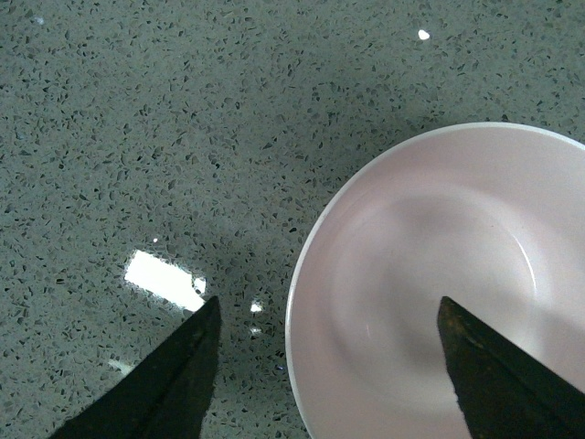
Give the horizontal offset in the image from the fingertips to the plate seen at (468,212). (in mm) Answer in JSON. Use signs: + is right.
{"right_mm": 61}
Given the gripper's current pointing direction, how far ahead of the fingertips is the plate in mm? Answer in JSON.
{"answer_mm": 49}
